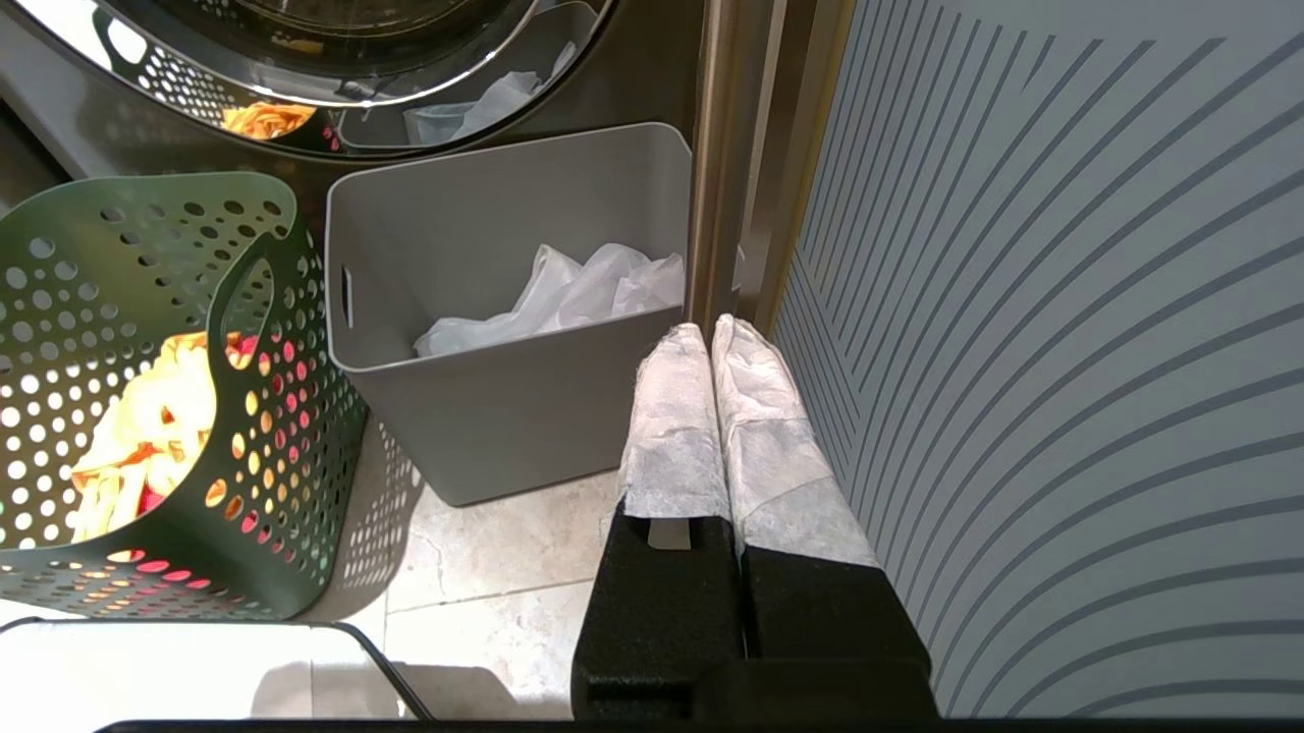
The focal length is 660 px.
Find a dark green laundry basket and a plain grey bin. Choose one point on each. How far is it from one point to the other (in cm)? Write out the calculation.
Dark green laundry basket: pixel (147, 261), depth ≈ 70.1 cm
Plain grey bin: pixel (504, 413), depth ≈ 62.1 cm
Gap across the image ≈ 43.6 cm
Depth gap = 70.1 - 62.1 = 8.0 cm
Total distance = √(gap across the image² + depth gap²) = √(43.6² + 8.0²) = 44.3 cm
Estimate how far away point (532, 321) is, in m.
0.786
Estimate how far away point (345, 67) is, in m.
0.615
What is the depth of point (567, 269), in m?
0.783
